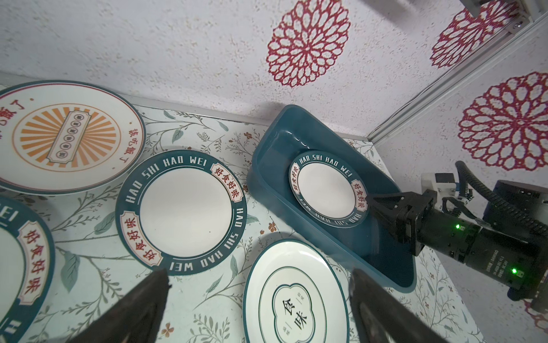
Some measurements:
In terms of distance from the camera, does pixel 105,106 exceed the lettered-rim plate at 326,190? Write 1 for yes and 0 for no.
0
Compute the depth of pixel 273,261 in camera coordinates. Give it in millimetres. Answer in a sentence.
The depth of pixel 273,261 is 310mm.
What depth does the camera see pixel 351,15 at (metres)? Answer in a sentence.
The estimated depth of pixel 351,15 from the camera is 0.356m.
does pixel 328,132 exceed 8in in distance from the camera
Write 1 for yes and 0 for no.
1
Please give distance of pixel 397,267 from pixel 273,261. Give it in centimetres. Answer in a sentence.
The vector from pixel 397,267 to pixel 273,261 has a length of 24.8cm.
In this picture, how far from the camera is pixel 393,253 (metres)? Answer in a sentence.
Relative to the camera, pixel 393,253 sits at a depth of 0.384m.
